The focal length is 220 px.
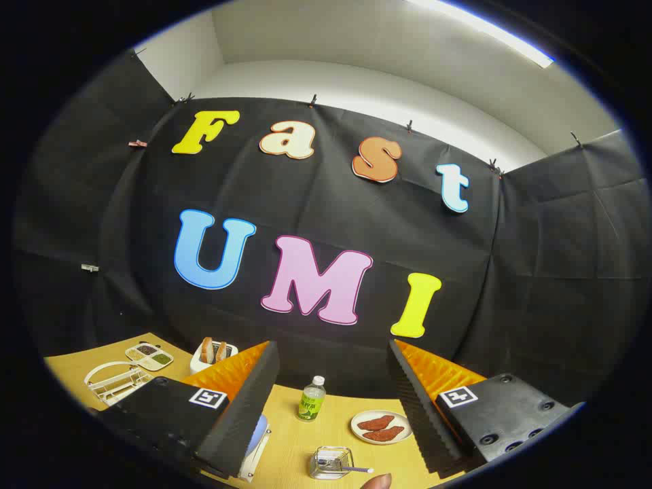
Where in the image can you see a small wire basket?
[330,462]

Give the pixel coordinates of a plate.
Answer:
(380,427)

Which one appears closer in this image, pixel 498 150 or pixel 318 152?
pixel 318 152

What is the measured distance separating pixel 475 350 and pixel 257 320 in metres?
0.967

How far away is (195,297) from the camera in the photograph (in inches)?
28.60

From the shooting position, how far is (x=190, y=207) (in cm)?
76.8

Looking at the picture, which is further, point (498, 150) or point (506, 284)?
point (498, 150)

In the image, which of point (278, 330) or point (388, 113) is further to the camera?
point (388, 113)

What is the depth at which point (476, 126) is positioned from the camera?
3.328 ft

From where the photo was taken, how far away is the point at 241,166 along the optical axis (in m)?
0.808

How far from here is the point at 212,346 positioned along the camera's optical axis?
0.539m

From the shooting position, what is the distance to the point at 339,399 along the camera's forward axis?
0.614m

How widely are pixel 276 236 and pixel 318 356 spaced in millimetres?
535

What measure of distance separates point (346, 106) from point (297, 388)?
4.925 feet

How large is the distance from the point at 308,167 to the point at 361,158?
8.89 inches

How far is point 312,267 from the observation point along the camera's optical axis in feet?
2.562

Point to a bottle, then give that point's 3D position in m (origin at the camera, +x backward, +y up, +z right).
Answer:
(311, 399), at (-0.440, -0.454, -0.045)

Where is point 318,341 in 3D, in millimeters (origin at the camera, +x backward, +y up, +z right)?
(-745, -405, -30)

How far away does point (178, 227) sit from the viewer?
0.752 metres

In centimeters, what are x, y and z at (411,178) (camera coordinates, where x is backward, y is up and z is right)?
(-87.1, 33.1, 36.2)
